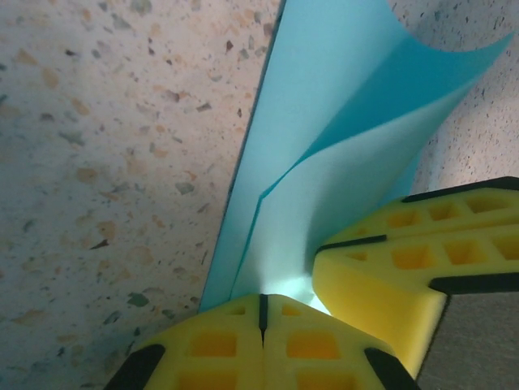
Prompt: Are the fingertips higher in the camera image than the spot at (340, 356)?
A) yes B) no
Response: A

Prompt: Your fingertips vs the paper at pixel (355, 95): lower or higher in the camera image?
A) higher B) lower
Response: B

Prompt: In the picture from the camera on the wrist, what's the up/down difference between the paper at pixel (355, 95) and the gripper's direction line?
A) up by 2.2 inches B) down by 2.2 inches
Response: A

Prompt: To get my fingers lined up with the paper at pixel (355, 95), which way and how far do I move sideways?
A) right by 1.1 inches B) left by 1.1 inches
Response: A

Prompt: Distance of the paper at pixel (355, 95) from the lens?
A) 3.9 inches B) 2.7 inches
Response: A

